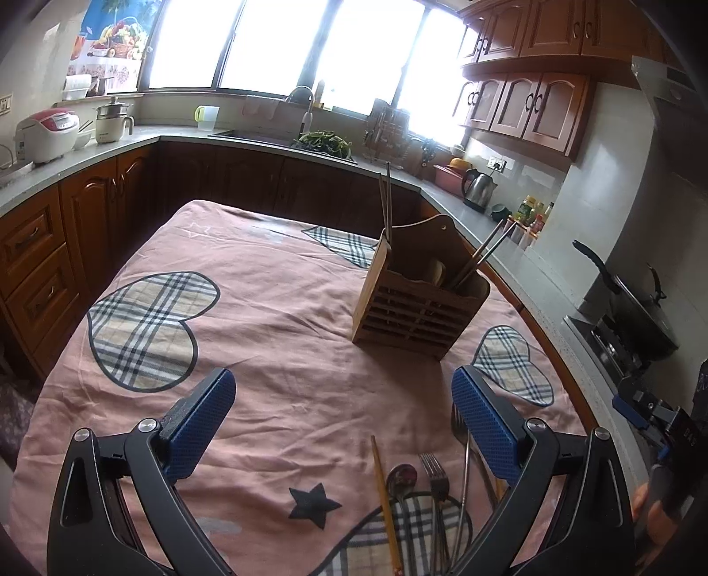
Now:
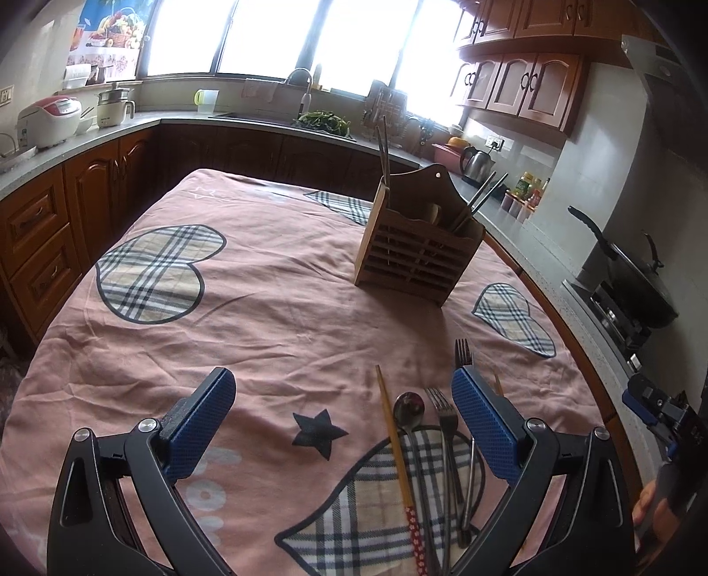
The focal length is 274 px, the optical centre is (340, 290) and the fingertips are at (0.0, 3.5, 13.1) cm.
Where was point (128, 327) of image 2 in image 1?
[123, 394]
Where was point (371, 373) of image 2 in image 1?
[366, 442]
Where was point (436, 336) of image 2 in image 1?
[434, 397]
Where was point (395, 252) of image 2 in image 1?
[395, 312]
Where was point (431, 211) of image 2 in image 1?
[435, 268]
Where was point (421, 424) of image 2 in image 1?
[413, 491]
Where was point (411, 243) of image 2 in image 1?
[411, 304]
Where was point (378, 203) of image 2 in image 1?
[378, 261]
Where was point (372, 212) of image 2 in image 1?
[372, 271]
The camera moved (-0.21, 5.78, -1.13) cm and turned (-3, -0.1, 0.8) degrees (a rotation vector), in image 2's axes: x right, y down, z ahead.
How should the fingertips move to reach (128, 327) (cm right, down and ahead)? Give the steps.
In image 1: (123, 394)
Lens distortion: too large to triangulate
Depth ≈ 20.6 cm
Right of the camera ≈ -20.7 cm
Down from the camera ≈ 3.5 cm
Offset = (right, down, depth) - fingertips = (-20.7, 3.5, 20.6) - (0.0, 3.5, 13.1) = (-20.7, 0.0, 7.5) cm
Between the fingers? no
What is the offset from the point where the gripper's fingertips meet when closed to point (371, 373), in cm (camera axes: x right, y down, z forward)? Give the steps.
In image 1: (366, 442)
Lens distortion: too large to triangulate
Depth ≈ 26.4 cm
Right of the camera ≈ 3.1 cm
Down from the camera ≈ 8.2 cm
Offset = (right, down, depth) - fingertips = (3.1, 8.2, 26.4) - (0.0, 3.5, 13.1) = (3.1, 4.7, 13.3) cm
Between the fingers? no
